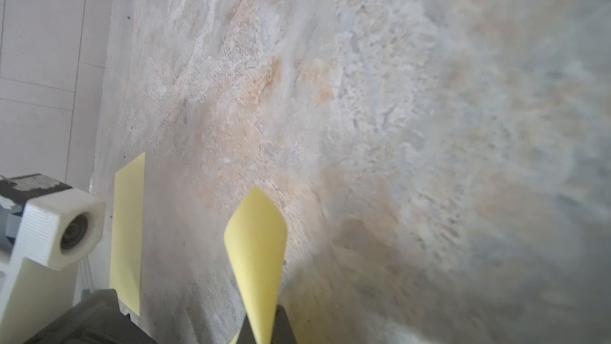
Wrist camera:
how much further forward from fingertips to the paper at pixel x=129, y=180
Answer in cm. 22.8 cm
